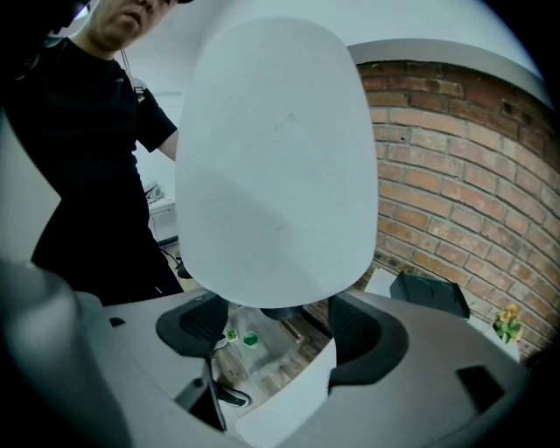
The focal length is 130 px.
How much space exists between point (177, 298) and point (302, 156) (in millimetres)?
88

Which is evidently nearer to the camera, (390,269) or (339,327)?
(339,327)

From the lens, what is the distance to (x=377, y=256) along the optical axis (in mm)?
427

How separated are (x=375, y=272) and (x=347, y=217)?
0.51 metres

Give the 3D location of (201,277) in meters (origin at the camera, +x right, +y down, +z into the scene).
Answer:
(-0.043, 0.031, 0.065)

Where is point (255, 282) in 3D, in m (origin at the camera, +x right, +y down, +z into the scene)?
(-0.011, 0.027, 0.056)

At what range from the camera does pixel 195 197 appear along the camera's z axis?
0.170 ft

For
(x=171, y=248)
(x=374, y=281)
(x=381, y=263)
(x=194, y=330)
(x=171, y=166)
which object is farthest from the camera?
(x=171, y=248)

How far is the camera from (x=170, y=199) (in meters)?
1.26

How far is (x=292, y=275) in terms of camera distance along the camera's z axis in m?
0.06

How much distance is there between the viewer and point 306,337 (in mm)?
757

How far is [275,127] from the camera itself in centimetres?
4.4

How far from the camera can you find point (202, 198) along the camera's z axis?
51mm

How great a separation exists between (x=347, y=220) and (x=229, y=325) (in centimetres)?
81.4

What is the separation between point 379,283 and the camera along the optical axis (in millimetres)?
359

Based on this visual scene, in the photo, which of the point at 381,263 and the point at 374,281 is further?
the point at 381,263

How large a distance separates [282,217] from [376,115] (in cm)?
52.3
